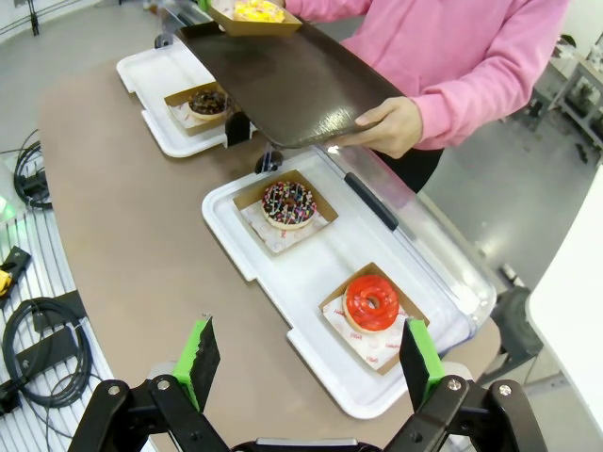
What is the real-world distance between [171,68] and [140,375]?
0.77 m

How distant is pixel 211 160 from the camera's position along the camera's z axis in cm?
66.1

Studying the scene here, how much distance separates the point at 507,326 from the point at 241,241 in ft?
3.80

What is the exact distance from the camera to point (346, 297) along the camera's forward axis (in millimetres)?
522

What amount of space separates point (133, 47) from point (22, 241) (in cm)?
234.3

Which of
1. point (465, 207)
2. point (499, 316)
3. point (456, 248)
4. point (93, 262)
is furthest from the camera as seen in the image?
point (465, 207)

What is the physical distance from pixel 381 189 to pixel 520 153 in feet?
9.61

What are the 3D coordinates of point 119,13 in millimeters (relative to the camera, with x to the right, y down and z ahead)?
(-1862, -2236, 2605)

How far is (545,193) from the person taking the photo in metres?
2.37

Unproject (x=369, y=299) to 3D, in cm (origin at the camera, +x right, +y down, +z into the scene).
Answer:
(10.7, 10.6, 52.9)

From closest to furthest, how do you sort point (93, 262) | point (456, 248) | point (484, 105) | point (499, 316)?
point (456, 248) → point (484, 105) → point (93, 262) → point (499, 316)

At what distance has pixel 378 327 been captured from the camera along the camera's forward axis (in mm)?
502

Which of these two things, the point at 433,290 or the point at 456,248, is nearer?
the point at 456,248

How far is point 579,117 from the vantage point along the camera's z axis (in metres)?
3.24

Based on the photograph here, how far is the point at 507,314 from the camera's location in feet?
3.87

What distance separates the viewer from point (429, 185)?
210.6 centimetres

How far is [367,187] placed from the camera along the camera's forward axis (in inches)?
16.58

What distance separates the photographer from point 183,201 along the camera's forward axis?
599mm

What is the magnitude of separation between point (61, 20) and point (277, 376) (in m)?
4.11

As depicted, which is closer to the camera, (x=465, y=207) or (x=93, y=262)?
(x=93, y=262)

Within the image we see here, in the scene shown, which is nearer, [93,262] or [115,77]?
[93,262]

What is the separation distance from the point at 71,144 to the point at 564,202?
3338 mm

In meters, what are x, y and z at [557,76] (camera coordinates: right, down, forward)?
(3.568, -2.187, 3.446)
